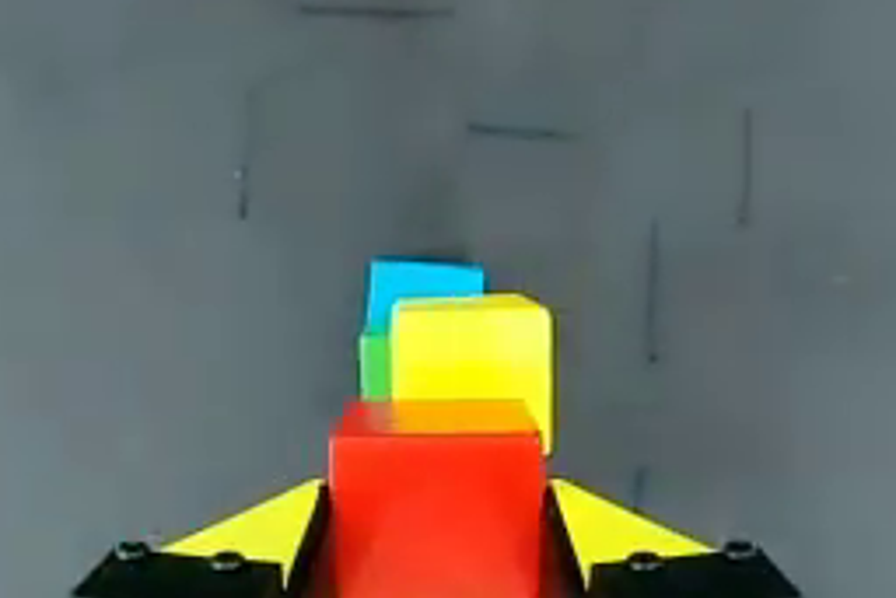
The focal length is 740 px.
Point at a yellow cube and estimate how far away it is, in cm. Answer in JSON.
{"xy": [474, 351], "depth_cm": 13.8}
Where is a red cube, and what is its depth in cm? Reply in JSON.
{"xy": [439, 501], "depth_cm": 9.7}
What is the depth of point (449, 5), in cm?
23.0
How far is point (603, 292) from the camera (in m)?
0.232
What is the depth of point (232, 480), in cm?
22.0
